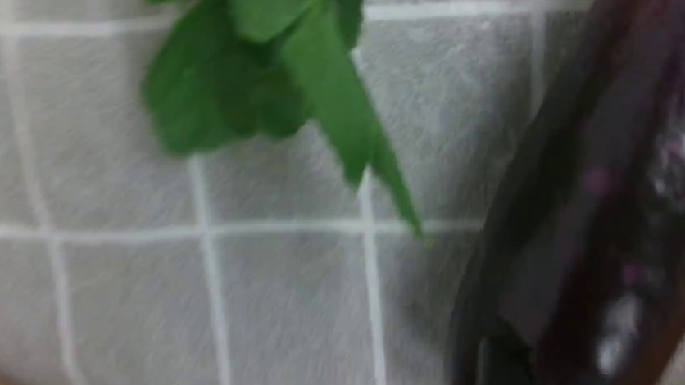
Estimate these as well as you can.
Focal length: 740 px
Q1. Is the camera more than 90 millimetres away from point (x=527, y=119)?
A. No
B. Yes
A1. B

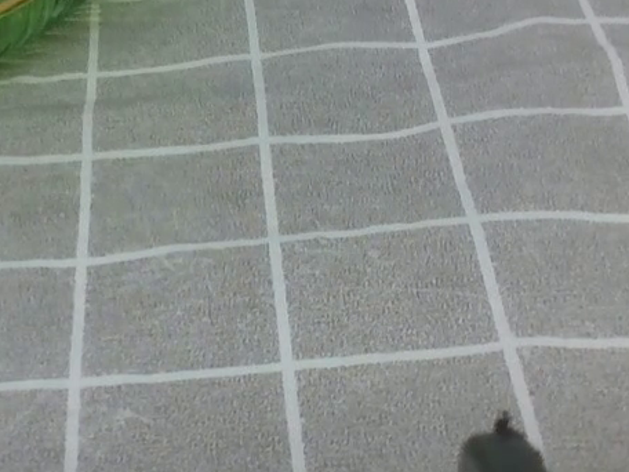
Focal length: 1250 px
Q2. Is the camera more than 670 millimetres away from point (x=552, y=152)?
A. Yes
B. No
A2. B

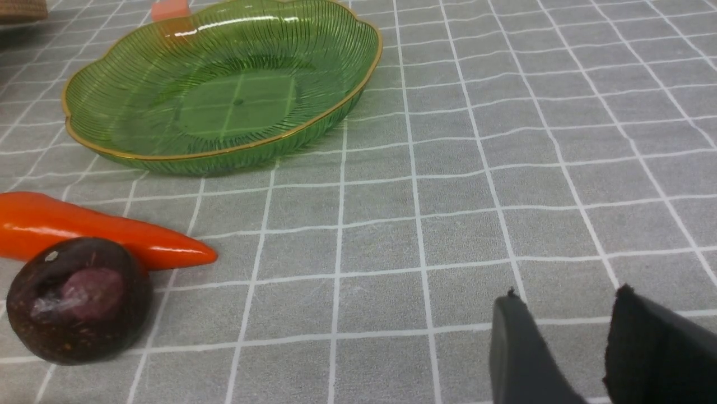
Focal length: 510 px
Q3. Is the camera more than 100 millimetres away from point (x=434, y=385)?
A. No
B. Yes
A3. B

